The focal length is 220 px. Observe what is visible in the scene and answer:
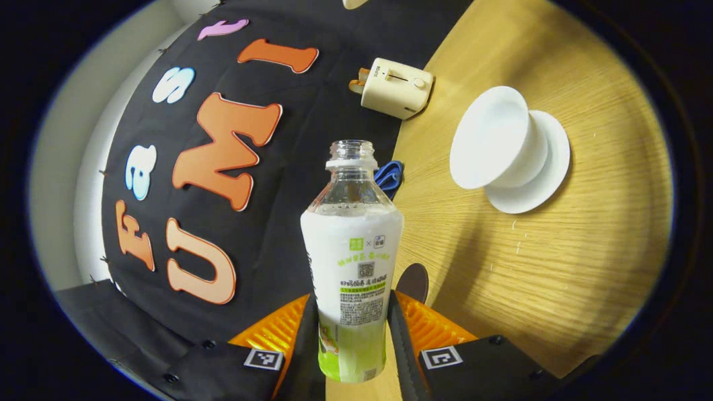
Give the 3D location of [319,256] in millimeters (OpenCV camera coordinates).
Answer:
(-18, 31, 102)

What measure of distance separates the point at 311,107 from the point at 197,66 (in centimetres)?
56.9

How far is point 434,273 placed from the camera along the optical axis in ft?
0.751

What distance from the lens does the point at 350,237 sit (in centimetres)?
9.4

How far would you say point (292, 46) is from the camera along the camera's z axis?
535 mm

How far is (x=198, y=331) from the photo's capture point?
1.712 feet

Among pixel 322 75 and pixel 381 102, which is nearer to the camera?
pixel 381 102

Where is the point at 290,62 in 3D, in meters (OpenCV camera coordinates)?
(-0.213, -0.522, 0.553)

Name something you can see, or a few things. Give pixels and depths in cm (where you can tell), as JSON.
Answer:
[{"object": "white teacup", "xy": [498, 138]}, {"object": "coaster", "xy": [413, 281], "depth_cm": 27.1}]

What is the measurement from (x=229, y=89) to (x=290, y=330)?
2.500ft

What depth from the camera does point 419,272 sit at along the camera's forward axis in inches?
10.46

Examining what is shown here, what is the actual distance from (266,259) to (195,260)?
0.271m

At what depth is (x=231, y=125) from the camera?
1.729ft

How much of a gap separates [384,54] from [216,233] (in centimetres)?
84.6

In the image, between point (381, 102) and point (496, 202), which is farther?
point (381, 102)

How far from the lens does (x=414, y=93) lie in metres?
0.418

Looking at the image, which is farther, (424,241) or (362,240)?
(424,241)

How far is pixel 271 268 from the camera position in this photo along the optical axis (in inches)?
22.30
